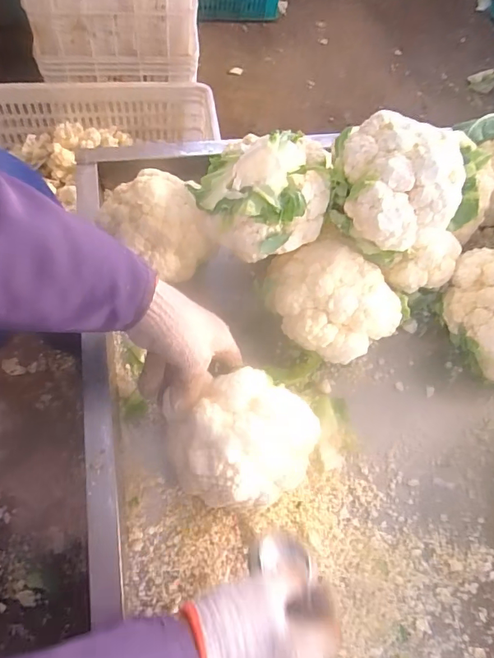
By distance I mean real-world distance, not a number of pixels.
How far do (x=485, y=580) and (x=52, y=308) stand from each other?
1.744 feet

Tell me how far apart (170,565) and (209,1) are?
65.52 inches

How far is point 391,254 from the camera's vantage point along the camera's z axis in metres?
0.519

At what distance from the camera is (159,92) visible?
0.909 meters

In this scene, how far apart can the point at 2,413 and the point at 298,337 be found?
2.020 feet

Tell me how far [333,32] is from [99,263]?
5.086 ft

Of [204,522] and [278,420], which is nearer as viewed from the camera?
[278,420]

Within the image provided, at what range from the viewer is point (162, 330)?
384 mm

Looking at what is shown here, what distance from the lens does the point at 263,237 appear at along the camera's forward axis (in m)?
0.493

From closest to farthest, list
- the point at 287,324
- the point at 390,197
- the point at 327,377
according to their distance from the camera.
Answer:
1. the point at 390,197
2. the point at 287,324
3. the point at 327,377

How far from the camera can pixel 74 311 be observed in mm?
358

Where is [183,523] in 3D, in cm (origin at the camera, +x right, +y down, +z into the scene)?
(-7.1, 21.2, 48.2)

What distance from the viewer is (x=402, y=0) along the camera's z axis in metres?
1.671

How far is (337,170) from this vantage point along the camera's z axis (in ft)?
1.658

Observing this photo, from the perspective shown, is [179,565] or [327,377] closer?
[179,565]

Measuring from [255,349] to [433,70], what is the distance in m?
1.402

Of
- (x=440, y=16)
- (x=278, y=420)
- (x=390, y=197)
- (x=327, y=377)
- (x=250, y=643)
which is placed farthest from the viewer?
(x=440, y=16)

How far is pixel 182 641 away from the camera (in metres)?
0.320

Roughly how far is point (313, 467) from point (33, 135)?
882 millimetres

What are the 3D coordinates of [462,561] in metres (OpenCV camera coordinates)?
(0.236, 0.257, 0.511)

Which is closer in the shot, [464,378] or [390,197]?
[390,197]

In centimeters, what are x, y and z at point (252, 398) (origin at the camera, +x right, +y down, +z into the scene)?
(0.4, 6.5, 42.2)

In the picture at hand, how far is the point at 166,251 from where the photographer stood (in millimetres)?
537
